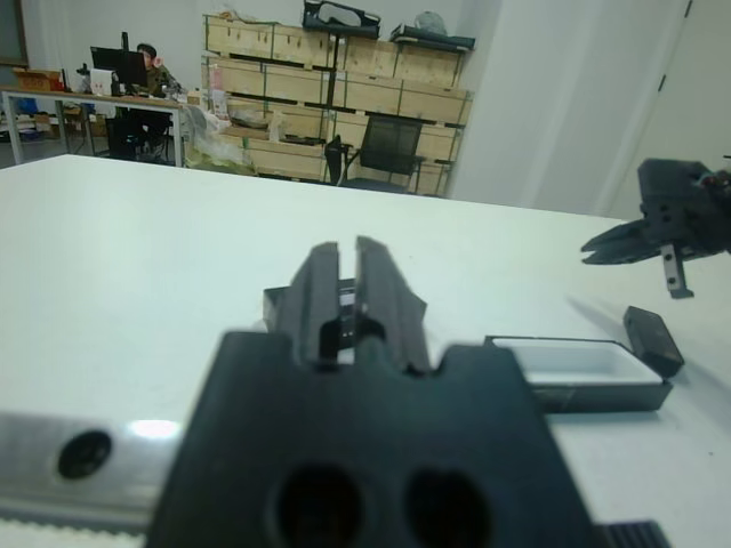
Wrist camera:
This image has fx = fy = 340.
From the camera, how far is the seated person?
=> Close to 2.65 metres.
